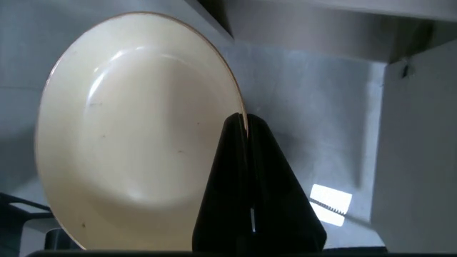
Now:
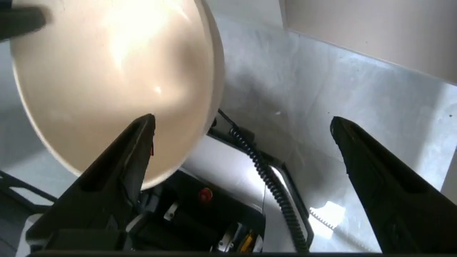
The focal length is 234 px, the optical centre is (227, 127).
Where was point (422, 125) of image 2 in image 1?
[361, 98]
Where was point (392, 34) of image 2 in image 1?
[309, 32]
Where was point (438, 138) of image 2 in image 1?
[376, 106]
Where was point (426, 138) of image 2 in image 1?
[367, 108]
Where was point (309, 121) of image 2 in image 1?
[272, 111]
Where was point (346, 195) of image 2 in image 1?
[314, 168]
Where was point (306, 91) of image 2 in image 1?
[265, 86]
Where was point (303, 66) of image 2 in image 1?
[258, 67]
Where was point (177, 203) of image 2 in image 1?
hidden
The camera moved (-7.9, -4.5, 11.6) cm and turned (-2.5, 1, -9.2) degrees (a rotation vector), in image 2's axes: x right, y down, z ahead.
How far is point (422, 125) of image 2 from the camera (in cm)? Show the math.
Same point in image 1: (361, 98)
Lens distortion: small
With the camera's turn undone = (361, 98) rotated by (2.5, -1, 9.2) degrees = (360, 109)
Shift in x = 360 - 422 = -62 px
Pixels from centre = 360 - 227 = 133 px
Depth = (focal length * move right - pixels from centre * move ahead) / shift = (234 * (-7.9) - 133 * 11.6) / (-62) = (-1848.6 - 1542.8) / (-62) = -3391.4 / (-62) = 54.7 cm
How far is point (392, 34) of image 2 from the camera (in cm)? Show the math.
Same point in image 1: (309, 32)
Lens distortion: small
With the camera's turn undone = (309, 32) rotated by (2.5, -1, 9.2) degrees = (321, 35)
Shift in x = 321 - 392 = -71 px
Pixels from centre = 321 - 227 = 94 px
Depth = (focal length * move right - pixels from centre * move ahead) / shift = (234 * (-7.9) - 94 * 11.6) / (-71) = (-1848.6 - 1090.4) / (-71) = -2939 / (-71) = 41.4 cm
